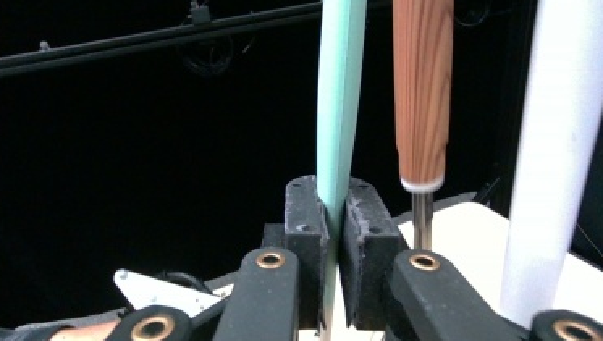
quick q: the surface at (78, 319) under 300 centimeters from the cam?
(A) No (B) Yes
B

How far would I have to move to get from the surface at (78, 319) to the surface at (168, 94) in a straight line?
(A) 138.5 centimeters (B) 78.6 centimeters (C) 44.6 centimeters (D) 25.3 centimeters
B

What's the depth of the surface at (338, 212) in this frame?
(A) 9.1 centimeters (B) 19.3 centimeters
A

